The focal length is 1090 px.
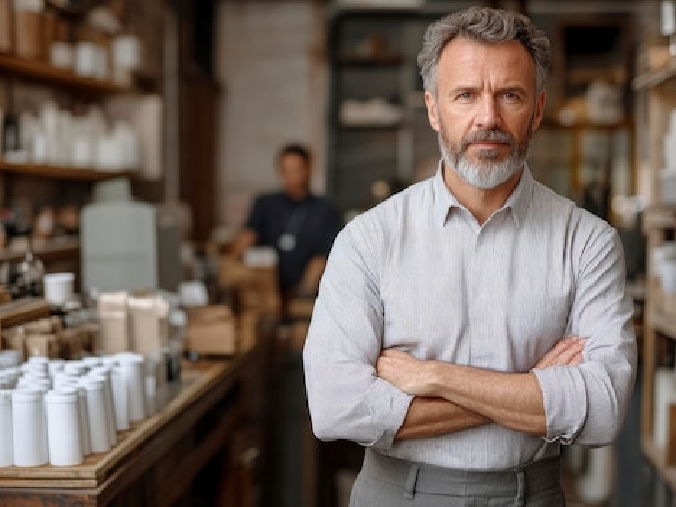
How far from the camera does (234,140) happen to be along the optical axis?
345 inches

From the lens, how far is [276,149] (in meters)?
8.74

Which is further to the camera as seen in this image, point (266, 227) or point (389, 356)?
point (266, 227)

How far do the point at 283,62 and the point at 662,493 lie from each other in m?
5.46

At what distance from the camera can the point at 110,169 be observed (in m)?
5.96

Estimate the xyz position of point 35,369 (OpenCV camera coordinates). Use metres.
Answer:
(-0.81, 0.31, 2.90)

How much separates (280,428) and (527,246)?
3882mm

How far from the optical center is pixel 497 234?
2.24m

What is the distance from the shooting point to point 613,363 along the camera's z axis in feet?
6.98

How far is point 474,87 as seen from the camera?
2127mm

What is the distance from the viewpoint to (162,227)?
4.70 metres

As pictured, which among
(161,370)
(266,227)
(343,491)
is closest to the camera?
(161,370)

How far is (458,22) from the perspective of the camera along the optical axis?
2.16m

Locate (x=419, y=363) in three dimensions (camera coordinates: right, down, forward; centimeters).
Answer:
(16, 22, 215)

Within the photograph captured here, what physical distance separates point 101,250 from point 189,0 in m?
3.89

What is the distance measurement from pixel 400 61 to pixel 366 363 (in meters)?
6.72

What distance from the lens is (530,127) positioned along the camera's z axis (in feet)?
7.21

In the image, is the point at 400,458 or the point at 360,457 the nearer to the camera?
the point at 400,458

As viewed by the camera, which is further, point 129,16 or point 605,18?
point 605,18

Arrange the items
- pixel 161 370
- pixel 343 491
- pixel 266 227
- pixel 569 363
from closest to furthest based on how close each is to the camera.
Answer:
1. pixel 569 363
2. pixel 161 370
3. pixel 343 491
4. pixel 266 227

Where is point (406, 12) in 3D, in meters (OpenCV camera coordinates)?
(0.55, -1.92, 8.63)

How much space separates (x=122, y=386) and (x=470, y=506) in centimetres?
125

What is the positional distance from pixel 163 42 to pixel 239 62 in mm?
1642
